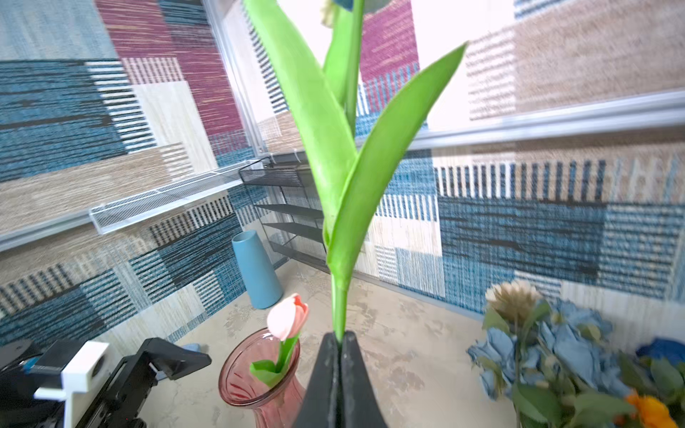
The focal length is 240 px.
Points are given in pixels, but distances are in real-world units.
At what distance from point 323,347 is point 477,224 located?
503 millimetres

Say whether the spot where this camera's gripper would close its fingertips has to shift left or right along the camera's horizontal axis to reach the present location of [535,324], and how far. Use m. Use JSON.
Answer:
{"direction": "right", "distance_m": 0.304}

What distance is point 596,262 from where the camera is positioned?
38.7cm

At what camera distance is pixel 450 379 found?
0.430 metres

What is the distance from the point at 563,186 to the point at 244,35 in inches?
33.59

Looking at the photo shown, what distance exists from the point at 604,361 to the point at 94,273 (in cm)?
101.8

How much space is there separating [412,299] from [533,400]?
12.73 inches

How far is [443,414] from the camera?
387mm

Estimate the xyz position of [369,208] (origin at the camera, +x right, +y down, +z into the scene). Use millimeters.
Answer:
(12, -1, 90)

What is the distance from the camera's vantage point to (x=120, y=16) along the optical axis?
24.46 inches

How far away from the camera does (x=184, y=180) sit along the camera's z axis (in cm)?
75.1

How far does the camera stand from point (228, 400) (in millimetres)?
268

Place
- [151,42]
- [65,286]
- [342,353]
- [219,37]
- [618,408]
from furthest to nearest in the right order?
[219,37]
[151,42]
[65,286]
[618,408]
[342,353]

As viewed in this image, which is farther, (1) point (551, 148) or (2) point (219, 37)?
(2) point (219, 37)

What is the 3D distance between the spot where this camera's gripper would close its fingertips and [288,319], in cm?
14.6

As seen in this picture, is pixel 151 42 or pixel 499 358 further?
pixel 151 42

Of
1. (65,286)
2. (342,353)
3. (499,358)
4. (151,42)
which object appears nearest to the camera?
(342,353)

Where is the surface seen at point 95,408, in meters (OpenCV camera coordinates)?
(-0.275, 0.207, 0.272)

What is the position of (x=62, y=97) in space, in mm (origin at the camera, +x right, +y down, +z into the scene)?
(-649, -250, 565)

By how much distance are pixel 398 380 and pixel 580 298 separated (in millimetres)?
347

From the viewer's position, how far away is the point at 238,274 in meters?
0.905

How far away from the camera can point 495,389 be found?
0.375 m

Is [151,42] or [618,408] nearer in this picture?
[618,408]

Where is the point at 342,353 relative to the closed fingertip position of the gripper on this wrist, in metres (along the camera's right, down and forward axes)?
(0.001, -0.005, -0.012)

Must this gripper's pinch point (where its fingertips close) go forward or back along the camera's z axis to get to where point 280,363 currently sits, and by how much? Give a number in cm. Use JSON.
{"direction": "forward", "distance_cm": 17.6}

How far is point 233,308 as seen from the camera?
78.4 centimetres

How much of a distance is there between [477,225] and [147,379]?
1.940ft
